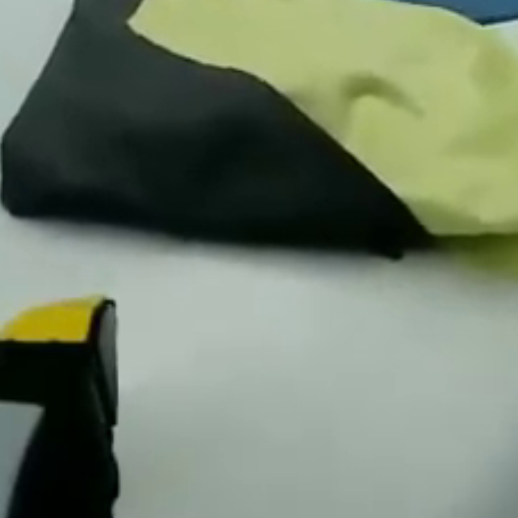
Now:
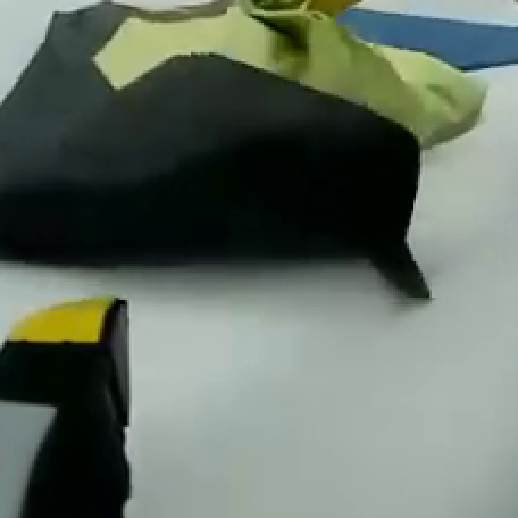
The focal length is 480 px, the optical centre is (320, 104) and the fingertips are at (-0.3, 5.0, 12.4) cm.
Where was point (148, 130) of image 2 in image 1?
[183, 94]
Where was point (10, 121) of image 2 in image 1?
[51, 88]
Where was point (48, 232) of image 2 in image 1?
[94, 199]
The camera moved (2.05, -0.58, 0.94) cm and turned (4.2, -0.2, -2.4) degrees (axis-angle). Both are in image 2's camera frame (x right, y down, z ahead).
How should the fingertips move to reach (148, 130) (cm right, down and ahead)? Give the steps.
Match in image 1: (183, 94)
Lens distortion: too large to triangulate
Depth ≈ 18.9 cm
Right of the camera ≈ -7.1 cm
Down from the camera ≈ 1.1 cm
From the fingertips = (right, down, depth) - fingertips = (-7.1, 1.1, 18.9) - (-0.3, 5.0, 12.4) = (-6.8, -3.9, 6.5) cm
If I closed now, would that point be between the fingertips? no
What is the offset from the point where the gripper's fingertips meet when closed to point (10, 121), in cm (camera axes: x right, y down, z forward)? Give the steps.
Match in image 1: (51, 88)
Lens distortion: too large to triangulate
Depth ≈ 20.6 cm
Right of the camera ≈ -15.8 cm
Down from the camera ≈ 0.9 cm
From the fingertips = (right, down, depth) - fingertips = (-15.8, 0.9, 20.6) - (-0.3, 5.0, 12.4) = (-15.5, -4.1, 8.2) cm
If I closed now, would that point be between the fingertips? no
